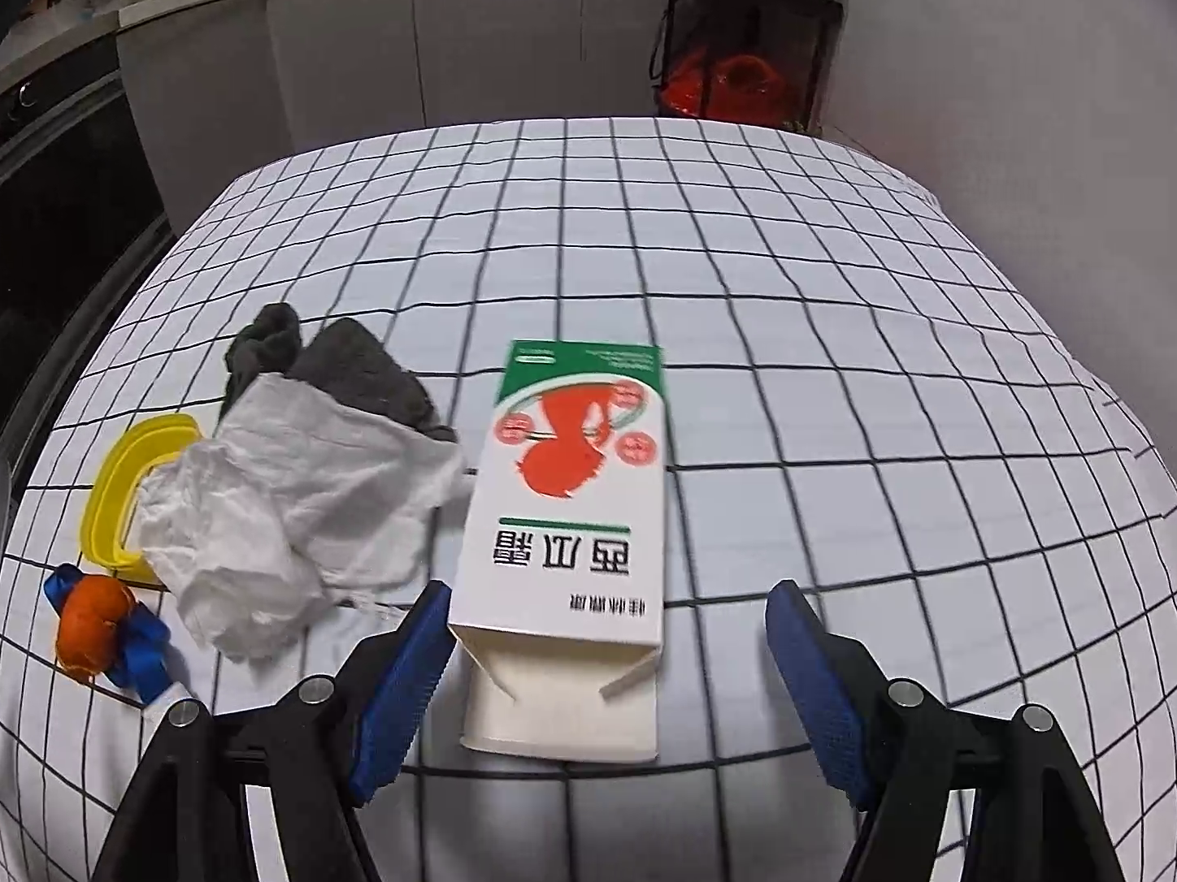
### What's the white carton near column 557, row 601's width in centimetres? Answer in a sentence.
Edge to edge, the white carton near column 557, row 601 spans 4.8 cm.

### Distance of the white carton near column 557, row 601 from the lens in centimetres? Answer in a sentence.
Along the camera's viewing axis, the white carton near column 557, row 601 is 10.8 cm out.

